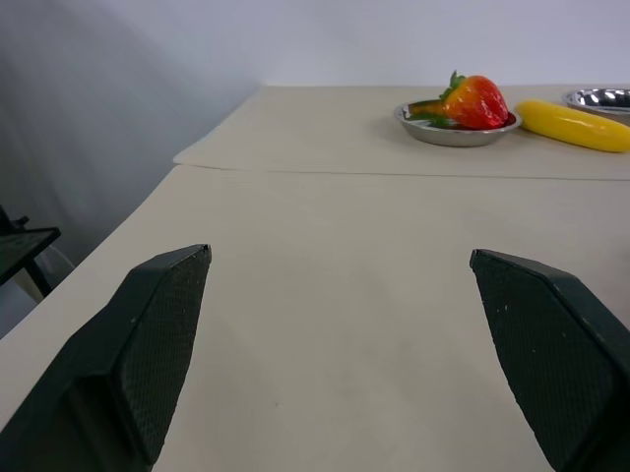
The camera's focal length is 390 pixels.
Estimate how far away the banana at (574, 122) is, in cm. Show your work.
Actual span: about 3.9 cm
Endpoints: (568, 143), (578, 110)
Span in the image = sqrt((578 - 568)^2 + (143 - 110)^2) = 34 px
Distance from the camera = focal length * actual span / span in the image = 390 * 3.9 / 34 = 44.7 cm
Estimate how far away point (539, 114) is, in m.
0.451
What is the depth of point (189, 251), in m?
0.095
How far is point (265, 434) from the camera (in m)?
0.148
